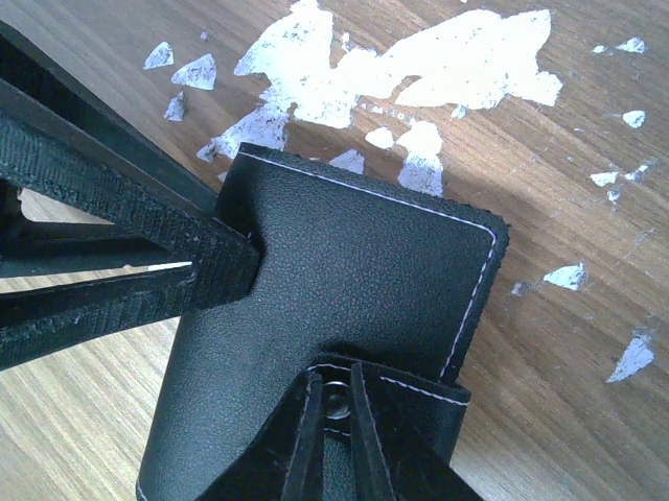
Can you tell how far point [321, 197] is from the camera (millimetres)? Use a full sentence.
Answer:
The distance between the lens and point [321, 197] is 99 millimeters.
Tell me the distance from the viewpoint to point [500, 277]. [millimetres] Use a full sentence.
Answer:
Point [500, 277] is at a depth of 107 millimeters.
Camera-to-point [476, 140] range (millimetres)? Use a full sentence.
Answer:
Point [476, 140] lies at roughly 110 millimeters from the camera.
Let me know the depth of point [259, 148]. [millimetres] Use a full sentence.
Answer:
Looking through the camera, point [259, 148] is about 106 millimeters away.
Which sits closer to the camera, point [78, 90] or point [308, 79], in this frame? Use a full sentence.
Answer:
Looking at point [78, 90] and point [308, 79], the camera sits closer to point [78, 90].
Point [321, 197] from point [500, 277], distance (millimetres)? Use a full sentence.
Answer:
Measured in 3D, the distance from point [321, 197] to point [500, 277] is 51 millimeters.
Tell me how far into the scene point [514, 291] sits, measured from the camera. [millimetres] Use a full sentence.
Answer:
From the look of it, point [514, 291] is 106 millimeters from the camera.
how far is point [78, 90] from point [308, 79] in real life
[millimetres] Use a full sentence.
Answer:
The vector from point [308, 79] to point [78, 90] has a length of 62 millimeters.
